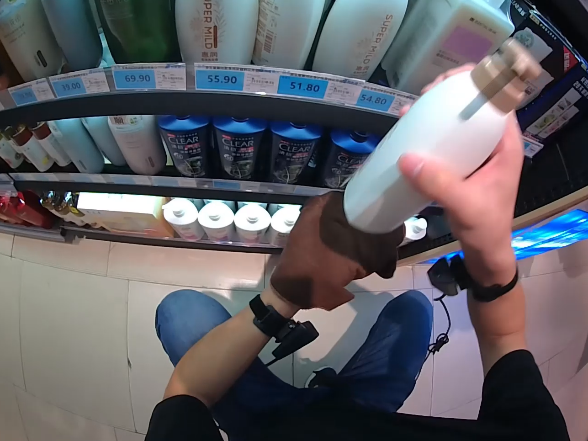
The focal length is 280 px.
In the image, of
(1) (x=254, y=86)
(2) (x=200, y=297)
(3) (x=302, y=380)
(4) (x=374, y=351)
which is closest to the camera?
(1) (x=254, y=86)

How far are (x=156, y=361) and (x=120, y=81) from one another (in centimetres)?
87.0

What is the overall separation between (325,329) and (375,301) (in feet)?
0.736

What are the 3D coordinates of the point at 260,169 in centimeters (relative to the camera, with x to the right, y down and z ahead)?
(-6.4, -9.7, 53.4)

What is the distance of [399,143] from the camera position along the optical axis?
18.4 cm

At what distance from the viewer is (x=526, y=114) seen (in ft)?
0.988

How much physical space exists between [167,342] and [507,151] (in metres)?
0.516

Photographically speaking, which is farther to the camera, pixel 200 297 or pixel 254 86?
pixel 200 297

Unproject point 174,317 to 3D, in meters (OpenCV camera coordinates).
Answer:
(-0.193, 0.155, 0.401)

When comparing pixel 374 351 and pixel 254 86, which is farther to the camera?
pixel 374 351

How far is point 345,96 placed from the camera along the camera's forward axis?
0.304 meters

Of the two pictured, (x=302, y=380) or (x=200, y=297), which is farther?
(x=302, y=380)

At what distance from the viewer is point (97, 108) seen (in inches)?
12.46

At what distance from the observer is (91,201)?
569mm

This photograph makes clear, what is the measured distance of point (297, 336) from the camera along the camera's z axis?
0.375m

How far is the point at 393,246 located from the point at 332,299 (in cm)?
11.9

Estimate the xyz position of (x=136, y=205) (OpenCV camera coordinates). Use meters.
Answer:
(-0.376, -0.035, 0.594)

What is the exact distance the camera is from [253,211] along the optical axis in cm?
68.2

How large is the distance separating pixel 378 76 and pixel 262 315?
382 mm

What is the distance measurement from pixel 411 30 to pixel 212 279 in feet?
2.936

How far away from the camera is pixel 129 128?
1.272 feet

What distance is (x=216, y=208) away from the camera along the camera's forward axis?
2.208 feet

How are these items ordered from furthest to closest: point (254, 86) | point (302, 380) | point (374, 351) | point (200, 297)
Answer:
point (302, 380) → point (374, 351) → point (200, 297) → point (254, 86)
